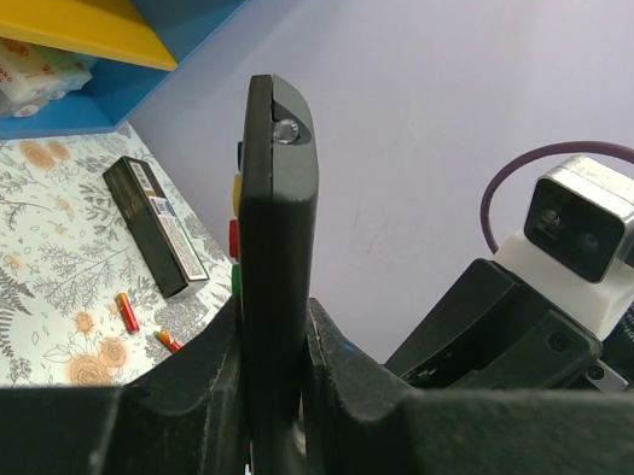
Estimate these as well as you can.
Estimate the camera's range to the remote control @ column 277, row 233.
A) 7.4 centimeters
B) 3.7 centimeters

A) 7.4 centimeters

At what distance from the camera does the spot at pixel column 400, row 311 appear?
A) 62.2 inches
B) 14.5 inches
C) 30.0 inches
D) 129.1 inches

C) 30.0 inches

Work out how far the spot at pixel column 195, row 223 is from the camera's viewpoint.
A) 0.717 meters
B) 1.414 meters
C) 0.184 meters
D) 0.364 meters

A) 0.717 meters

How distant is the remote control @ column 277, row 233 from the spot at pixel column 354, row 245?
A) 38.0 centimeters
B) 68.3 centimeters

B) 68.3 centimeters

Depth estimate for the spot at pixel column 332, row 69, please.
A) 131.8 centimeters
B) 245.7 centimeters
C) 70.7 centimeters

C) 70.7 centimeters

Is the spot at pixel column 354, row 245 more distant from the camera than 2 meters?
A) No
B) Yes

A) No

